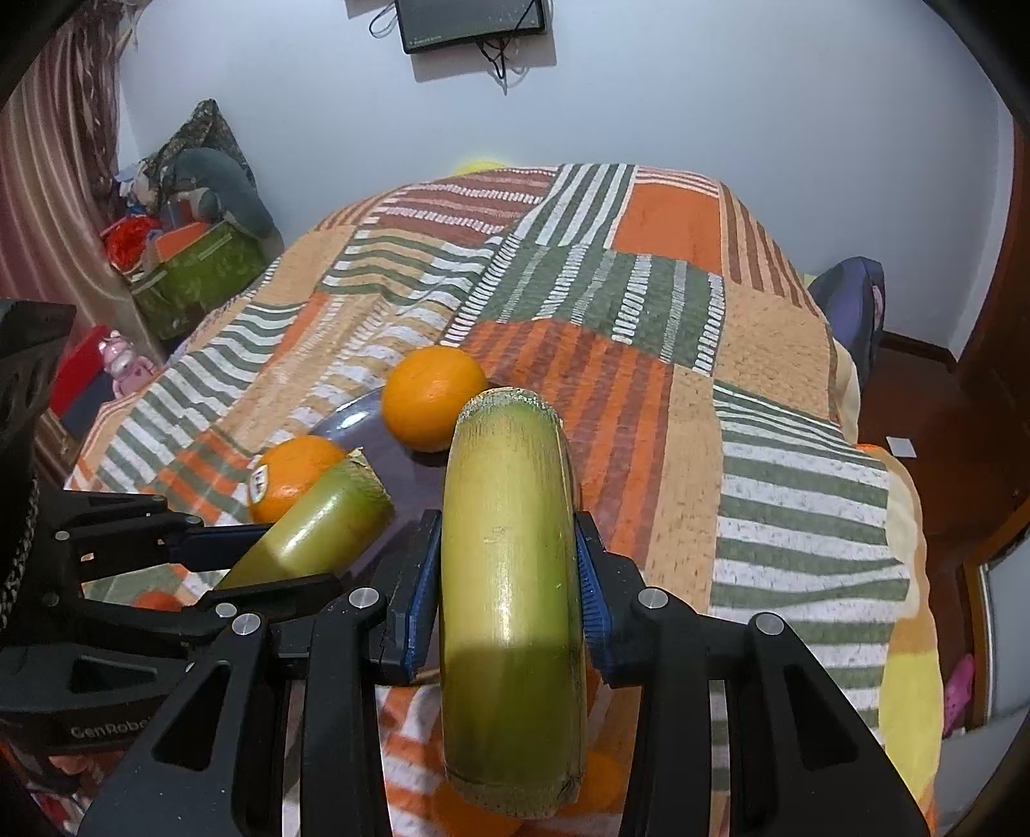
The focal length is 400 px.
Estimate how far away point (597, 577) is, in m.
0.085
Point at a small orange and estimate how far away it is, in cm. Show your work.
Pixel: (434, 382)
Edges: (399, 441), (459, 349)
Size in pixels = sqrt((459 - 399)^2 + (441 - 349)^2) = 110 px
True size: about 6.1 cm
Distance = focal length * true size / size in pixels = 400 * 6.1 / 110 = 22.2 cm
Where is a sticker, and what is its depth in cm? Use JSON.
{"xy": [259, 478], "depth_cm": 17.2}
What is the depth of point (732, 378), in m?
0.275
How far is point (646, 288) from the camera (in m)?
0.298
